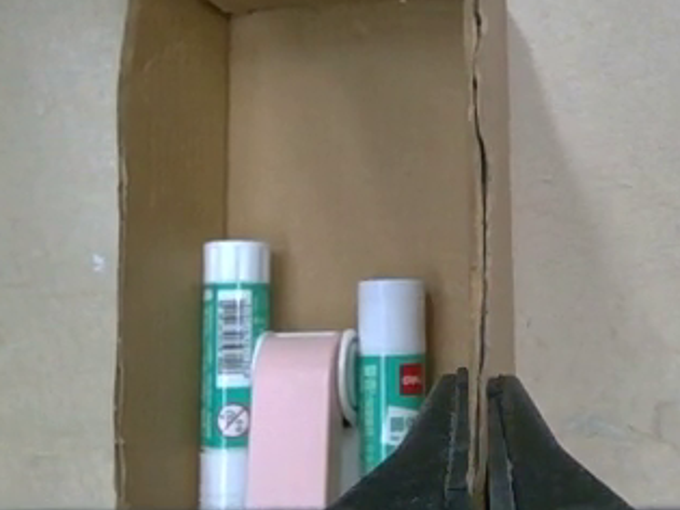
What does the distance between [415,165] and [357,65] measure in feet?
0.12

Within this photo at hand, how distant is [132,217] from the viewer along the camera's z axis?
0.27 metres

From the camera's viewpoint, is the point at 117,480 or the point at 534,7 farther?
the point at 534,7

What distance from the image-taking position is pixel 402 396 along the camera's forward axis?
268mm

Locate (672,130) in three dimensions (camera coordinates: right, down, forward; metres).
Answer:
(0.104, -0.039, 0.280)

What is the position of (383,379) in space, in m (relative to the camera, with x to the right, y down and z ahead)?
(0.013, 0.035, 0.268)

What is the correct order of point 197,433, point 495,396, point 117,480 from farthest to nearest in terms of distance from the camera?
point 197,433
point 117,480
point 495,396

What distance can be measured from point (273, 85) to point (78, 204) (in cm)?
7.6

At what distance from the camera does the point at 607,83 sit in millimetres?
286

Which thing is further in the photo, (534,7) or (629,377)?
(534,7)

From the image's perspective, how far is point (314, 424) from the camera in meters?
0.26

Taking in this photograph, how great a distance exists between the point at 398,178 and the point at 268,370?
0.07 metres

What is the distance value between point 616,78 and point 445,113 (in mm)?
56

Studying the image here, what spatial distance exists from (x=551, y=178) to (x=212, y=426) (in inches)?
4.92

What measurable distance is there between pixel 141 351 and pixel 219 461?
0.04 m

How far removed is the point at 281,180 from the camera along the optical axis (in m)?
0.30

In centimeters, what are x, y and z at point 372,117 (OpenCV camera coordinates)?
(1.1, -4.3, 29.5)

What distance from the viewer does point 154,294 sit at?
27.4 centimetres

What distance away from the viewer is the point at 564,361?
0.915ft

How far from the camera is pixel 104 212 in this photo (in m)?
0.32

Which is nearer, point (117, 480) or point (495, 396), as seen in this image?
point (495, 396)

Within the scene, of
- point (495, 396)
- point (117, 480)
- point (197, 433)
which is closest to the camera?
point (495, 396)

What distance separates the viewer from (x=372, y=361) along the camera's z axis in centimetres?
26.9
